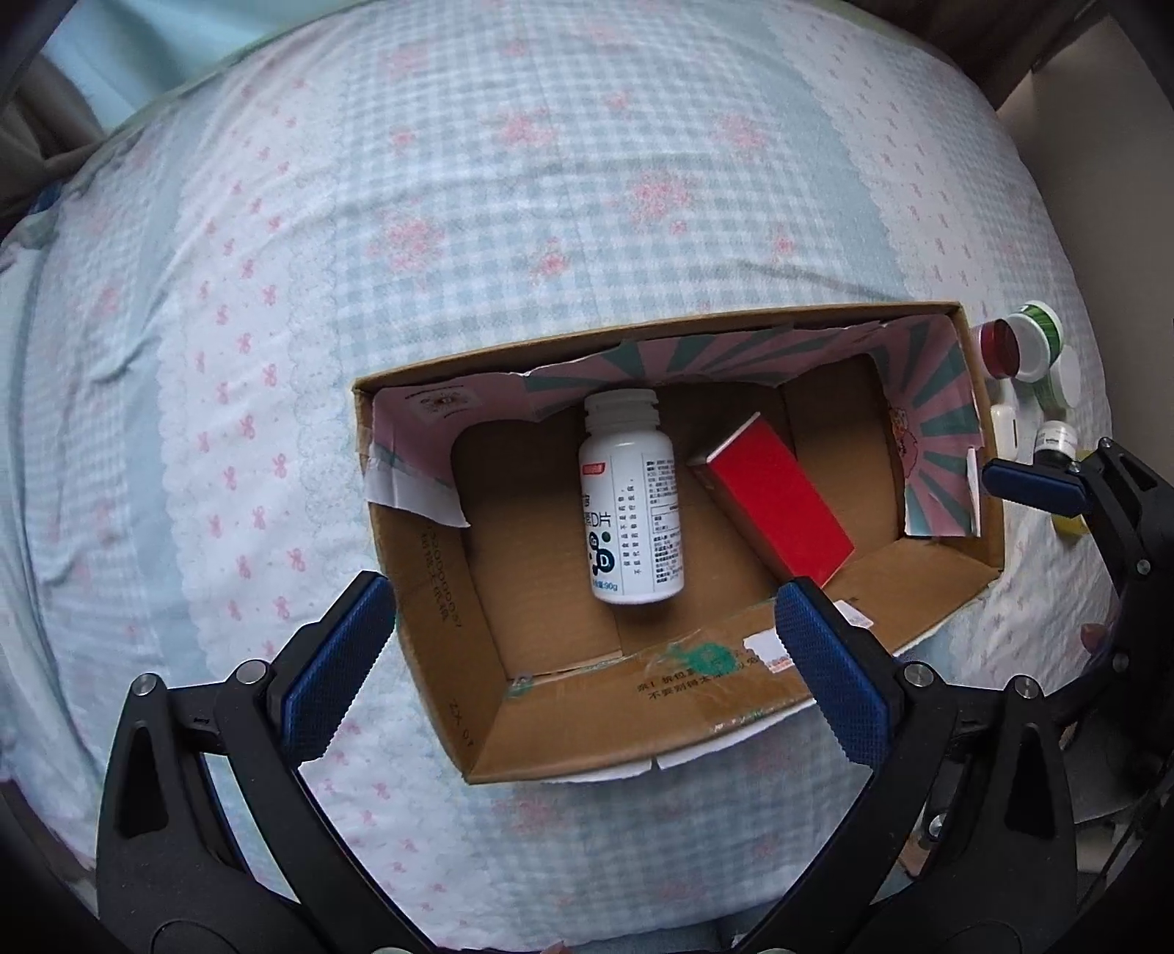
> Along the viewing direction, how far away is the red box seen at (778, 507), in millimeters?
218 millimeters
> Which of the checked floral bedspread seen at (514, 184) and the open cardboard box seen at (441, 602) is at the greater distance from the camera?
the checked floral bedspread
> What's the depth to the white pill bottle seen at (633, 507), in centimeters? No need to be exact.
20 centimeters
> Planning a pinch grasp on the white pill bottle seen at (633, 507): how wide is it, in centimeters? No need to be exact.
5 centimeters
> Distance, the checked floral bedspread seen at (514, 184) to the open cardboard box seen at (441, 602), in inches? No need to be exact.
10 inches
